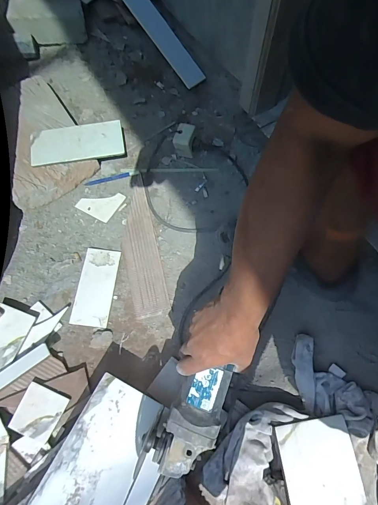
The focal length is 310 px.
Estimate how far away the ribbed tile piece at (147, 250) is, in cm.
68.4
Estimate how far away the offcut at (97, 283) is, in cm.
65.3
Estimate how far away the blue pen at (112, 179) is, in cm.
75.2
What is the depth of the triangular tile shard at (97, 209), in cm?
72.9
